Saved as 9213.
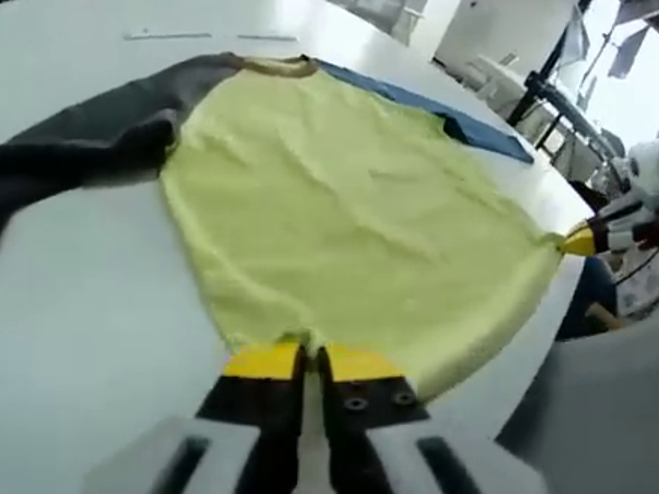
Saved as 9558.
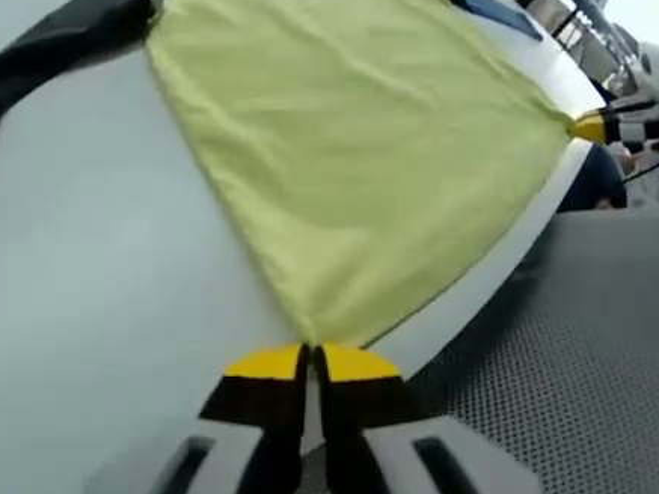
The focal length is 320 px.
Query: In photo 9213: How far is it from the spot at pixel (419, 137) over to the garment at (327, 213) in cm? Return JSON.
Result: {"estimate_cm": 20.5}
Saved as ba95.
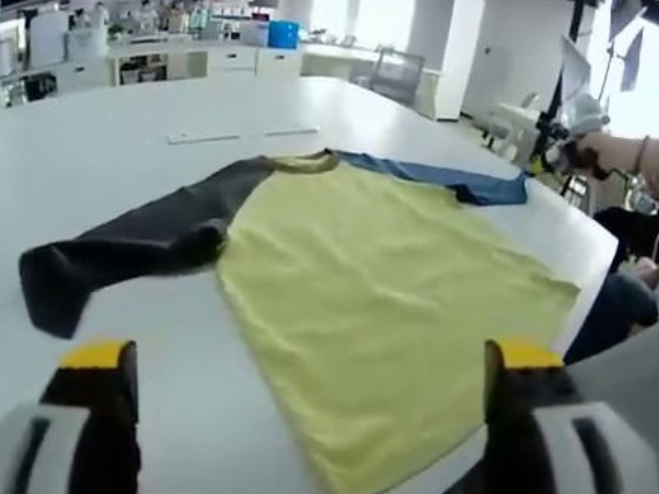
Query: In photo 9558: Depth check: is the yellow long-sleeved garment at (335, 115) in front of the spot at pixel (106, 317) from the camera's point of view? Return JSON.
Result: {"estimate": false}
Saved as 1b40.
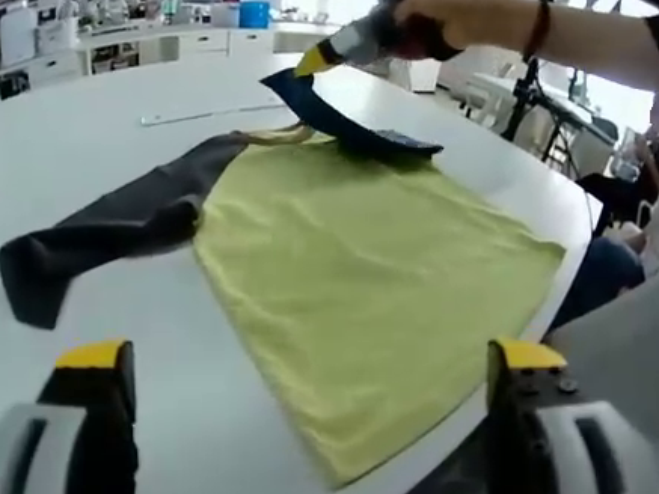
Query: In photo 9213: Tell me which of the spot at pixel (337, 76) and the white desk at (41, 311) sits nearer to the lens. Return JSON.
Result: {"estimate": "white desk at (41, 311)"}
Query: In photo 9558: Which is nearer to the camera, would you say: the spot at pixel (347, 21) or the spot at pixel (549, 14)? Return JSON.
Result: {"estimate": "spot at pixel (347, 21)"}
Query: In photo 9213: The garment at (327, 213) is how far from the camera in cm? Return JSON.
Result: {"estimate_cm": 22.7}
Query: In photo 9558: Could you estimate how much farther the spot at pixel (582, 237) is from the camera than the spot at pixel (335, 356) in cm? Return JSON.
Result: {"estimate_cm": 9.5}
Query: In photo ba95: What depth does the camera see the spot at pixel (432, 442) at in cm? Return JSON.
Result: {"estimate_cm": 18.5}
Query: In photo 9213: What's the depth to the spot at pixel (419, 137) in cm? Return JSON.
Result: {"estimate_cm": 36.2}
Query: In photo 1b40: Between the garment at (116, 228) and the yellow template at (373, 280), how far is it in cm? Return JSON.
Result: {"estimate_cm": 23.1}
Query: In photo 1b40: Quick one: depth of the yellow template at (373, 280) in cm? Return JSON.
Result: {"estimate_cm": 27.2}
